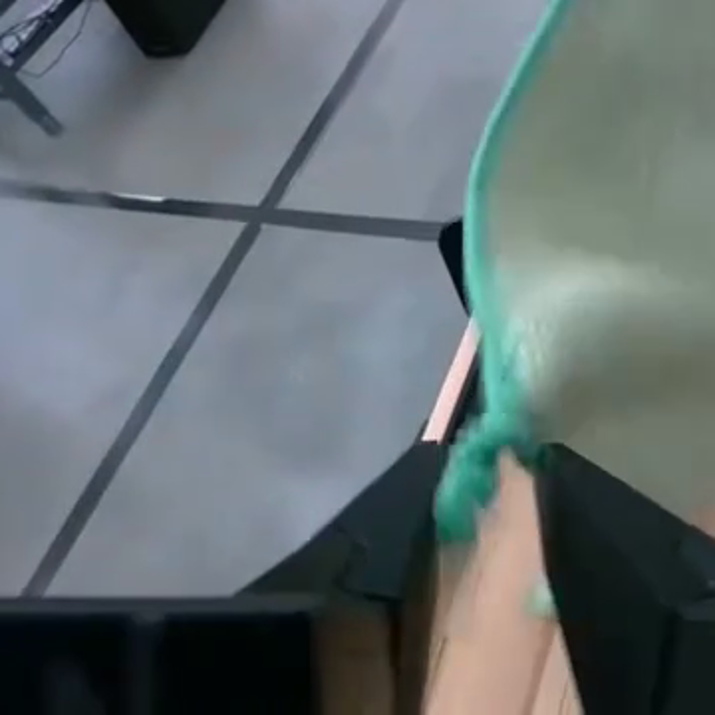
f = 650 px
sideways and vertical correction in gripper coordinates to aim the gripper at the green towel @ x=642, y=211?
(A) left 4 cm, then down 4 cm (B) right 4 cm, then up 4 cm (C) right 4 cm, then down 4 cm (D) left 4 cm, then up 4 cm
B

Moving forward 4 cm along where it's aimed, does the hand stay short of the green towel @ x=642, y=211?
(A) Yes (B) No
A

